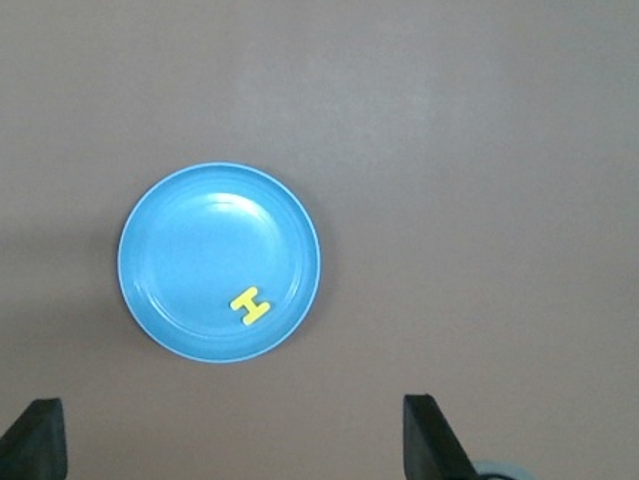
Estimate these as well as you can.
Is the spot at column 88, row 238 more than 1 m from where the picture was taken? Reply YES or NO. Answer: NO.
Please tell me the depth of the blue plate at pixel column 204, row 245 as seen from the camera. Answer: Around 0.572 m.
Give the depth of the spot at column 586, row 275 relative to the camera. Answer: Around 0.636 m.
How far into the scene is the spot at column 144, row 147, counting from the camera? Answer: Around 0.559 m.
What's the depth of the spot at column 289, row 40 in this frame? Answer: Around 0.565 m.
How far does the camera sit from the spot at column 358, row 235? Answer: Around 0.598 m.
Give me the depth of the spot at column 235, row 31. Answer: Around 0.557 m.
